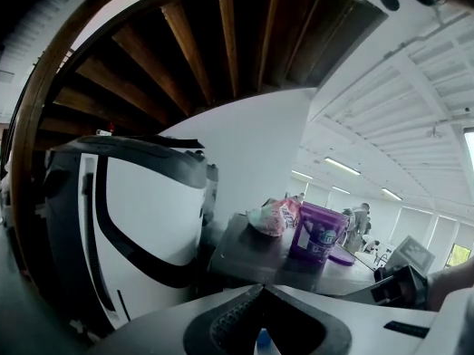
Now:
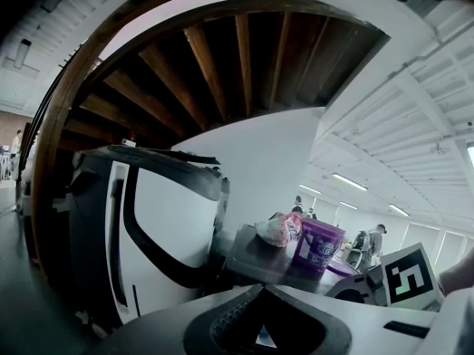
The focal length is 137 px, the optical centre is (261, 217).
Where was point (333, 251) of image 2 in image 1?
[335, 239]
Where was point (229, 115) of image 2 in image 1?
[214, 98]
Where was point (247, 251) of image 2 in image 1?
[239, 243]
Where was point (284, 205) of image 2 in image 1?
[276, 191]
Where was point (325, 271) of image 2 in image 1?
[326, 261]
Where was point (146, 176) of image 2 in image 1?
[116, 165]
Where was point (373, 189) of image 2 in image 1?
[366, 173]
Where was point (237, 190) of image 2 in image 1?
[226, 178]
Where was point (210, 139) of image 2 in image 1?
[195, 124]
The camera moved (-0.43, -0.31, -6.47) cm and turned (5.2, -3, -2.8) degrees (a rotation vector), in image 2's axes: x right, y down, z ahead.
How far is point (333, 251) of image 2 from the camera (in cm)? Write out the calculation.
In image 1: (335, 239)
Lens distortion: too large to triangulate
Depth by eye ~ 43.6 cm
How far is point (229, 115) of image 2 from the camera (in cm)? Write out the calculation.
In image 1: (214, 98)
Lens distortion: too large to triangulate
Depth by eye ~ 143.7 cm
